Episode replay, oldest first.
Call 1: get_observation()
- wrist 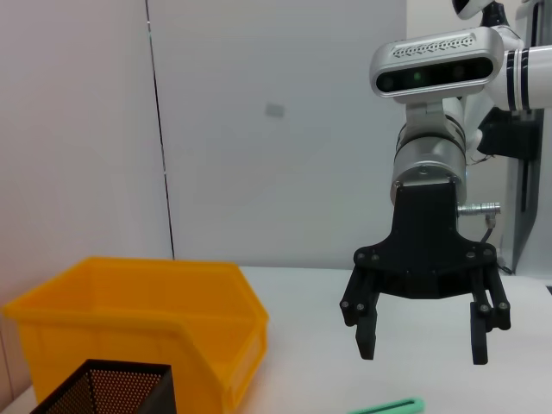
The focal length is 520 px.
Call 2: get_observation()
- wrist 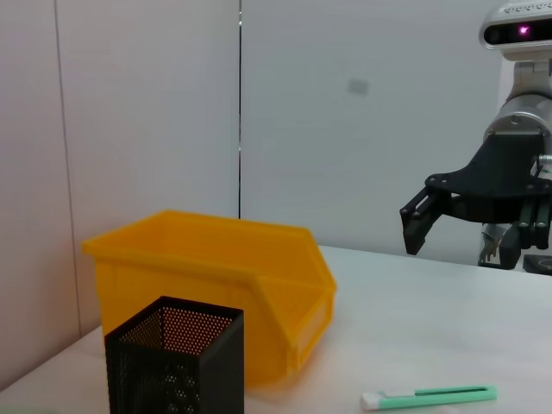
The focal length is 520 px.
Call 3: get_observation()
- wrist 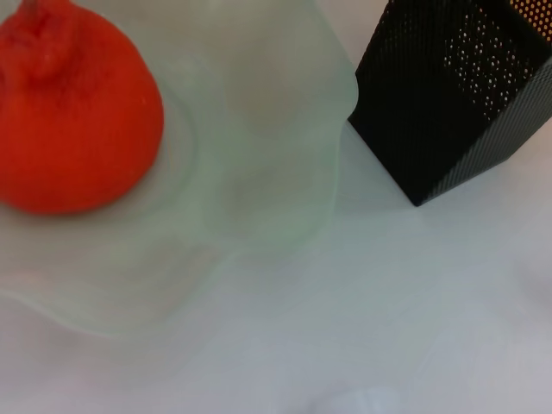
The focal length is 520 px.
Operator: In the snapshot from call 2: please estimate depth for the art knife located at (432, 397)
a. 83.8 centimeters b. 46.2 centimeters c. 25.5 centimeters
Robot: b.
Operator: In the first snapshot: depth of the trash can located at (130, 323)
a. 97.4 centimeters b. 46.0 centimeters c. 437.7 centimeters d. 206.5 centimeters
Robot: b.
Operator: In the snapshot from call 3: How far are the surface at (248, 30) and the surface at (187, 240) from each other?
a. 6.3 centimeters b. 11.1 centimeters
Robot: b.
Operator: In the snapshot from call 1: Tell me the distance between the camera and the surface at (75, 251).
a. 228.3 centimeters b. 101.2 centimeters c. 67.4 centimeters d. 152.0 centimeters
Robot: c.
